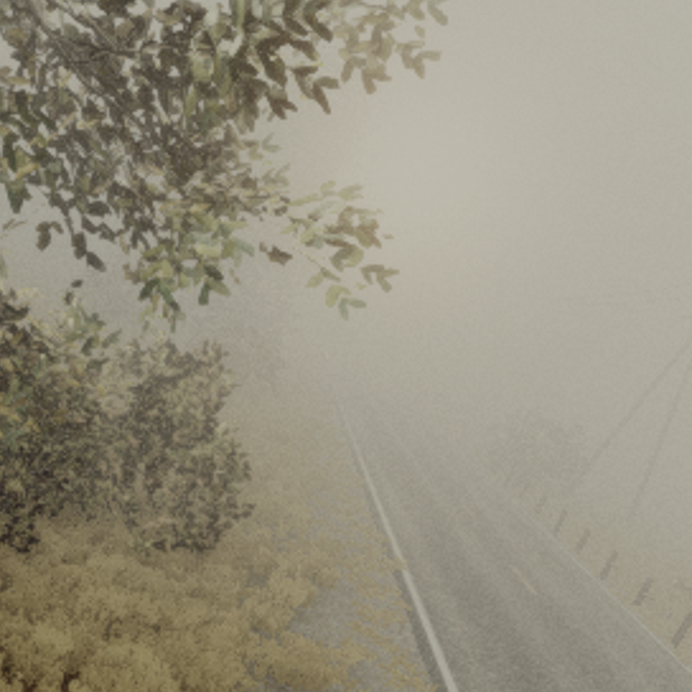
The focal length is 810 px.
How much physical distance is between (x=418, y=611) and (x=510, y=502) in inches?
774

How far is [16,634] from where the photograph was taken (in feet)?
29.7

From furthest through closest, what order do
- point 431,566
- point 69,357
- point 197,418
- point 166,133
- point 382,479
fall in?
point 382,479 > point 431,566 > point 197,418 > point 69,357 > point 166,133

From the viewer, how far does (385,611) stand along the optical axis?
15381 mm

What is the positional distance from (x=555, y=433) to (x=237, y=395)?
18.1 meters

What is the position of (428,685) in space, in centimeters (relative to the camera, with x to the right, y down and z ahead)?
(132, 543, 1260)

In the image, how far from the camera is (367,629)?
13965mm

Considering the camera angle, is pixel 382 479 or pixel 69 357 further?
pixel 382 479

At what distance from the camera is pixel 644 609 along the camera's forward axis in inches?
993

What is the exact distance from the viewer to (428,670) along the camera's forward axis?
13435mm

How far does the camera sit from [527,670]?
1486 cm

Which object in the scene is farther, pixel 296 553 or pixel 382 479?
pixel 382 479

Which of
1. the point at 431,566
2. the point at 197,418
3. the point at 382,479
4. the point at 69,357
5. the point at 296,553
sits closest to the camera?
the point at 69,357

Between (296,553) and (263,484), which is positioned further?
(263,484)

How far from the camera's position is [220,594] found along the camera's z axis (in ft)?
40.6

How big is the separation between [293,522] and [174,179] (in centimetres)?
1241

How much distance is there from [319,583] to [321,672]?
4.54 metres
